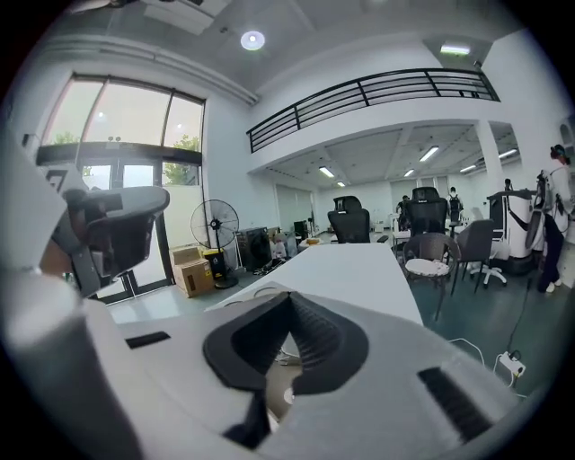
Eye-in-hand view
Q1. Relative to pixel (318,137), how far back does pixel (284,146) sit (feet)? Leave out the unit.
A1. 1.5

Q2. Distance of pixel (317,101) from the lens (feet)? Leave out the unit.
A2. 7.5

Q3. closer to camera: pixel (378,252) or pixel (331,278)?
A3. pixel (331,278)

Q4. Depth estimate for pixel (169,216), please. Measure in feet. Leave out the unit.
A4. 7.0

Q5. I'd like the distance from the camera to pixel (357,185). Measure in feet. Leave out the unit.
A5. 20.3

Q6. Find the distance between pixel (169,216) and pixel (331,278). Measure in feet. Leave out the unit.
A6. 9.9

